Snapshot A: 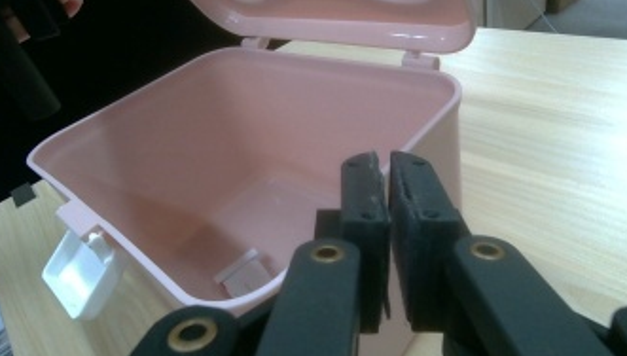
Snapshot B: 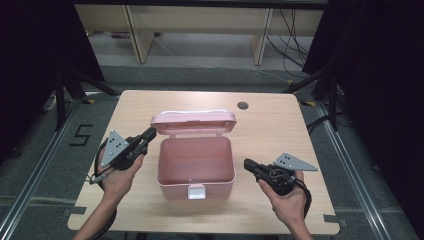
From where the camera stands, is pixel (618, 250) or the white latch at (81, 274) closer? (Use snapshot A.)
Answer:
The white latch at (81, 274)
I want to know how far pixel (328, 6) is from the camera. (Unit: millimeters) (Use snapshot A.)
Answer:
About 257 mm
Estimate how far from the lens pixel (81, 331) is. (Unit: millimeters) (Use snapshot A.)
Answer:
About 306 mm
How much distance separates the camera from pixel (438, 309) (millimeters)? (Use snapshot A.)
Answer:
About 77 mm
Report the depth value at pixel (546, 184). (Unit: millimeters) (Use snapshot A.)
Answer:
About 293 mm
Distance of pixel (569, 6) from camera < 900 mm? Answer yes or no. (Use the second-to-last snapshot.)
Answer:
No
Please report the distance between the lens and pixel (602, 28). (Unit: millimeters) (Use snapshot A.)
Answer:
About 1660 mm
